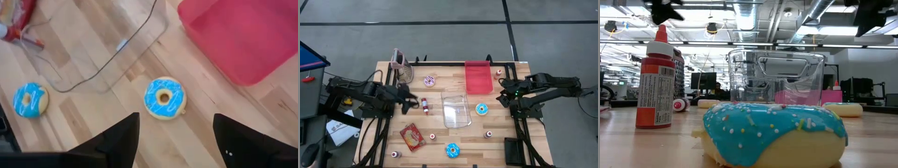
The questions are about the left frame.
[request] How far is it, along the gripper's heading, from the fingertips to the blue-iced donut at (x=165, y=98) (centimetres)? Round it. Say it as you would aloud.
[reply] nineteen centimetres
